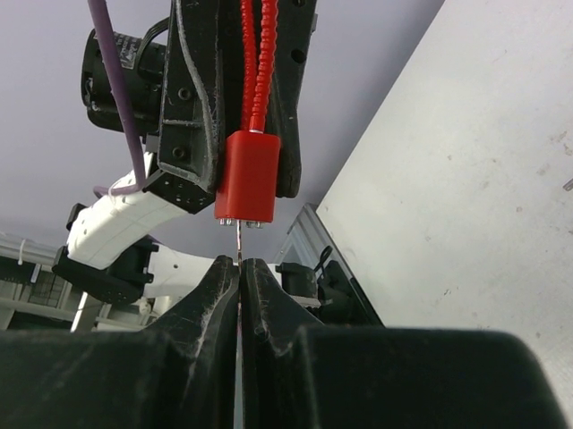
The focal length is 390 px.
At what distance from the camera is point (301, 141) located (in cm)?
80.1

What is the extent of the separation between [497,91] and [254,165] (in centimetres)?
51.8

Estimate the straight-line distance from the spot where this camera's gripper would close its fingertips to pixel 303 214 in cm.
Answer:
73.3

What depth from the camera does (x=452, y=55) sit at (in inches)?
24.84

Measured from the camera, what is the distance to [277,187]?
0.149 metres

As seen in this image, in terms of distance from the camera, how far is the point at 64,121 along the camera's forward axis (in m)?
0.654

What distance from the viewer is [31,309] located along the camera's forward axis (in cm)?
276.6

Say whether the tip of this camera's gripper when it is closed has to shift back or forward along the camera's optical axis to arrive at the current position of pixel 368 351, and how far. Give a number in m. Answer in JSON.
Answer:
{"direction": "back", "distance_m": 0.115}

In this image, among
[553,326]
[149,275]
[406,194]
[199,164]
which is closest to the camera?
[199,164]

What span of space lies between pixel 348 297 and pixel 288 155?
21.51 inches

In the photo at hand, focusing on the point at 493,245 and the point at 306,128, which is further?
the point at 306,128

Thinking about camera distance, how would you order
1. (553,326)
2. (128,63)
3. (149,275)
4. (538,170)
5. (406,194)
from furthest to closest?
(406,194) > (149,275) > (538,170) > (553,326) > (128,63)

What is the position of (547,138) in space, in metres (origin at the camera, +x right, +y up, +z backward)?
(0.292, 0.086, -0.465)

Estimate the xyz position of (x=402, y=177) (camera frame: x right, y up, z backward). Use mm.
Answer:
(186, 60, -650)

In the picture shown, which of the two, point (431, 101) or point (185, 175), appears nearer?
point (185, 175)

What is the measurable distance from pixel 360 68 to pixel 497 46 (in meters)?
0.245

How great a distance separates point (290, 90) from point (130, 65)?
0.459ft

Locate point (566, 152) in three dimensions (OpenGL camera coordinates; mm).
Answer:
(298, 67, -443)

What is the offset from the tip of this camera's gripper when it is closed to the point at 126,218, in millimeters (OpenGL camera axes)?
(-151, 14, -248)

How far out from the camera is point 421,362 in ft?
0.111

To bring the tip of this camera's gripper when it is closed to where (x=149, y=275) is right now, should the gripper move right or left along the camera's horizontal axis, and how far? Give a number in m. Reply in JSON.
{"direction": "left", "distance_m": 0.167}

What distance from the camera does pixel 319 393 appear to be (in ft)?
0.102

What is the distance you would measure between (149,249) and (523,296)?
45.3 cm

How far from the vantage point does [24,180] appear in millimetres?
688

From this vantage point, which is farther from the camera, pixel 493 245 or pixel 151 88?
pixel 493 245

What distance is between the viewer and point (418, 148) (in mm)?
637

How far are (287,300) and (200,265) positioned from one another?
0.481 m
